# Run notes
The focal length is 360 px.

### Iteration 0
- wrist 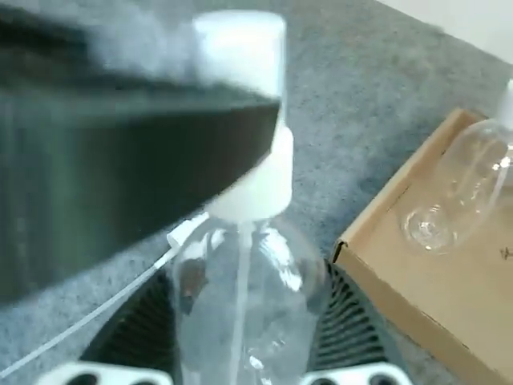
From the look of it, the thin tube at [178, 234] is 9.0 in from the camera.
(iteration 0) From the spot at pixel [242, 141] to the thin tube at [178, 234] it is 6.8 in.

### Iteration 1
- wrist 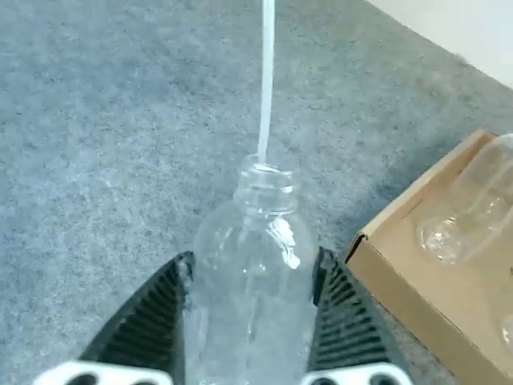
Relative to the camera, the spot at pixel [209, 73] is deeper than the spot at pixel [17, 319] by 5.9 in.
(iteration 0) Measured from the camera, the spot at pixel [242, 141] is 2.7 in away.
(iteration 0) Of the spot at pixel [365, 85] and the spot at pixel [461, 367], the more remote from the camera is the spot at pixel [365, 85].

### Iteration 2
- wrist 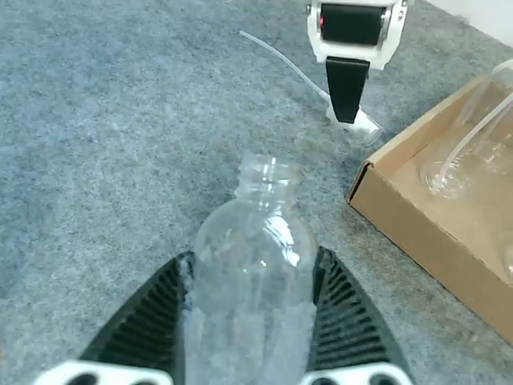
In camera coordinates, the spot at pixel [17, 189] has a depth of 8.8 in.
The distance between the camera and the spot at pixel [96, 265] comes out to 7.8 in.
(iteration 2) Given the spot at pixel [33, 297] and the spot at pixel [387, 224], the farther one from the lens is the spot at pixel [387, 224].
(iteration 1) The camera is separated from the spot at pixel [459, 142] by 12.7 in.
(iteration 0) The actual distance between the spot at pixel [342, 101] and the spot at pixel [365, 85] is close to 1.3 in.
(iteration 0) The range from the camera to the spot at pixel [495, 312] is 8.7 in.
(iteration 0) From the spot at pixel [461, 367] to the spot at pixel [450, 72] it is 10.9 in.
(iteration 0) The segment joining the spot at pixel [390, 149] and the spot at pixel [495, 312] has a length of 5.4 in.
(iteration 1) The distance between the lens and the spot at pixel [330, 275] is 4.5 in.
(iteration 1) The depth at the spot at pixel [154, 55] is 14.0 in.
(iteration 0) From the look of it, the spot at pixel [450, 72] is 14.0 in from the camera.
